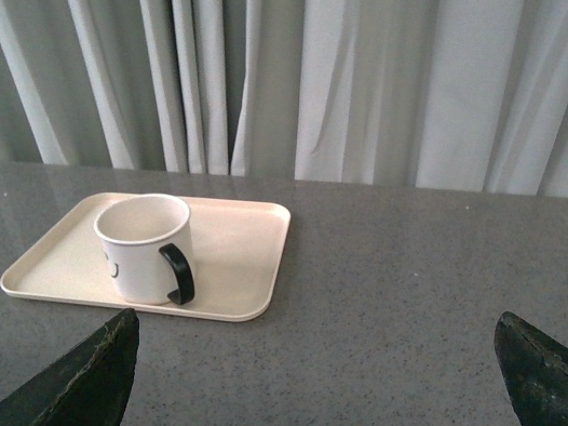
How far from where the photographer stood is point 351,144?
0.642 m

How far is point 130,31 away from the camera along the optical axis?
0.645 meters

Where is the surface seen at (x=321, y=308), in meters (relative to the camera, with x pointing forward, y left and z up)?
(0.444, -0.039, -0.099)

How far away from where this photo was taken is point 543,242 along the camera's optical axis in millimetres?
547

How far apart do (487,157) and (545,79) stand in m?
0.122

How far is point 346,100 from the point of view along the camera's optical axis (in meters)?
0.596

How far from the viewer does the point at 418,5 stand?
555 mm

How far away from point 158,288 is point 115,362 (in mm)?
365

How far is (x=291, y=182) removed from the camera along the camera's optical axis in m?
0.701

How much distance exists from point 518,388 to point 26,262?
21.67 inches

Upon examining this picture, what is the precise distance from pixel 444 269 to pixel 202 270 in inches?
11.08

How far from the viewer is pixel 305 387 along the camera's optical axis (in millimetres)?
360

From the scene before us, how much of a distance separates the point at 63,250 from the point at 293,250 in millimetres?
289

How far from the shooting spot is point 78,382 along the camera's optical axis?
7.2cm

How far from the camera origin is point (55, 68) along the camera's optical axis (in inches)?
27.54

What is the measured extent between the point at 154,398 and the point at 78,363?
12.28 inches

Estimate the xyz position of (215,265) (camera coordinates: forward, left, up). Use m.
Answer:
(0.508, 0.081, -0.062)

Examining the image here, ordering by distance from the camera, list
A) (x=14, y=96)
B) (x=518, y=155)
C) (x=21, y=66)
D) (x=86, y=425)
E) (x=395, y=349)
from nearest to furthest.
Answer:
1. (x=86, y=425)
2. (x=395, y=349)
3. (x=518, y=155)
4. (x=21, y=66)
5. (x=14, y=96)

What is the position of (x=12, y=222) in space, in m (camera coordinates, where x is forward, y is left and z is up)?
(0.599, 0.382, -0.013)

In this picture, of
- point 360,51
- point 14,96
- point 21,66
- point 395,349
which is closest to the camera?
point 395,349

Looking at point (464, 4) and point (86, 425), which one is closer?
point (86, 425)

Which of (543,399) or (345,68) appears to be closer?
(543,399)
